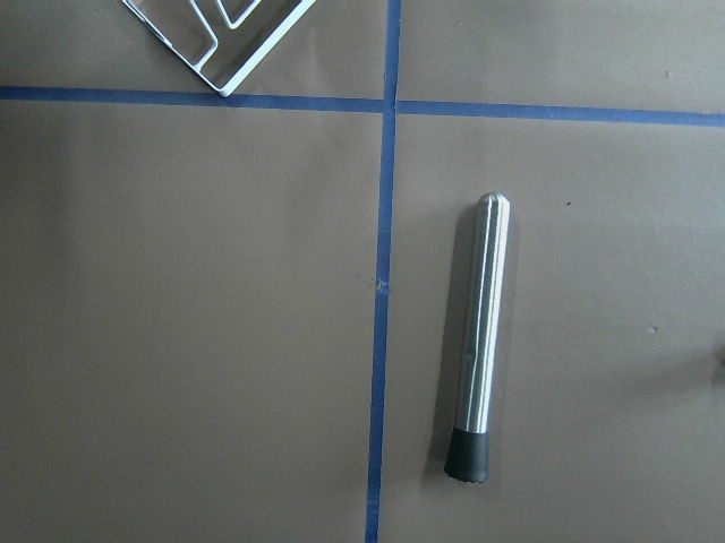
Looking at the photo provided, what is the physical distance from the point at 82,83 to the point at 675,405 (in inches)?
19.80

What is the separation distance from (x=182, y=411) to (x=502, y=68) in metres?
0.35

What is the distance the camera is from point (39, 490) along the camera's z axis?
393 mm

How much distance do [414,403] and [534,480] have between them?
10.8cm

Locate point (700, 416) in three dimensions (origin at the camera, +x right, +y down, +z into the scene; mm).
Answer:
(255, 108, 396)

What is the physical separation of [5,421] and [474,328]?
35.5 cm

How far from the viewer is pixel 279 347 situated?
1.290 ft

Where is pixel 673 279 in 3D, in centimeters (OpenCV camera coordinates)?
(23.2, 0.4, 39.3)

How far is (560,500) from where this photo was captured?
398 mm

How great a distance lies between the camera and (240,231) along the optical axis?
0.39 meters

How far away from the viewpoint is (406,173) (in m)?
0.39

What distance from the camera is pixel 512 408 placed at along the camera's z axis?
39.6 centimetres

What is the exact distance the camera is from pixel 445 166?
390 millimetres

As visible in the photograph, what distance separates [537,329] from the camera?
0.39 meters

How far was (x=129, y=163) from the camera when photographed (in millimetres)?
388

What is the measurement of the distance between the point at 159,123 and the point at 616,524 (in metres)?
0.46

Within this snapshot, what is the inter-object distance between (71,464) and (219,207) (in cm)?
22.2

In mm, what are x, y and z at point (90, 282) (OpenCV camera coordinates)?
(-202, 6, 390)
